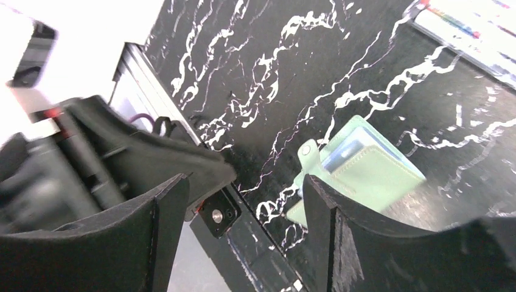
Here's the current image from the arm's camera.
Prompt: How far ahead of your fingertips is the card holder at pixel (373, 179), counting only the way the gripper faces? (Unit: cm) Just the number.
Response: 4.9

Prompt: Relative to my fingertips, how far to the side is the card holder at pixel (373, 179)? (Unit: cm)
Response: 11.3 right

